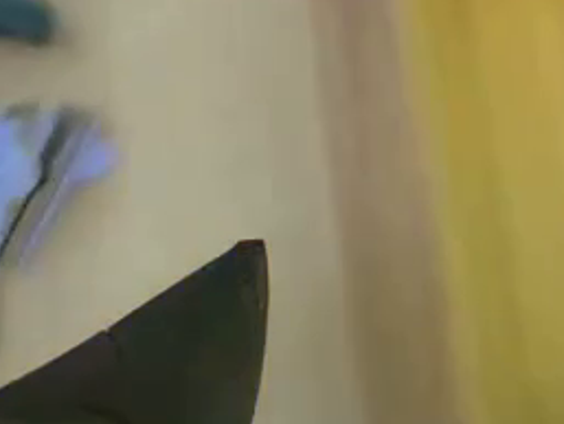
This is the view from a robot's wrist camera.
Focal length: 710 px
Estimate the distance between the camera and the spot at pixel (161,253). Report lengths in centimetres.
23.7
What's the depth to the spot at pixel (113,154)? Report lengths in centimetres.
24.1
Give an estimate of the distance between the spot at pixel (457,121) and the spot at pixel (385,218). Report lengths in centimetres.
4.0
